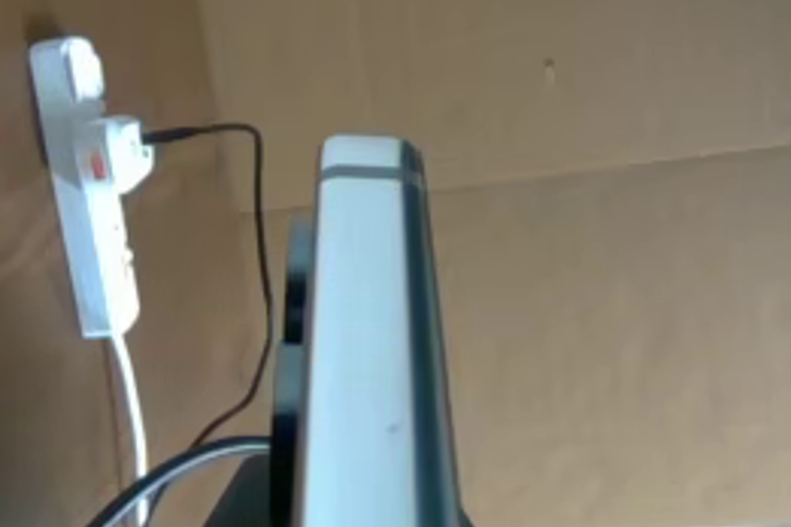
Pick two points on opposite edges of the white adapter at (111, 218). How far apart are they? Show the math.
True size ≈ 20.3 cm
Edge pixels: (75, 38), (132, 320)
Size in pixels = sqrt((132 - 75)^2 + (320 - 38)^2) = 288 px
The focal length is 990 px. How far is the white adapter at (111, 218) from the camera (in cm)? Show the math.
Distance from the camera = focal length * true size / size in pixels = 990 * 20.3 / 288 = 69.8 cm
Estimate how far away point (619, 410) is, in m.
1.044
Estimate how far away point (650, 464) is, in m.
1.045
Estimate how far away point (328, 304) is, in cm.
8.9
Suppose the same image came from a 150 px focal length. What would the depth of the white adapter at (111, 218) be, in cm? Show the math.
Distance from the camera = focal length * true size / size in pixels = 150 * 20.3 / 288 = 10.6 cm
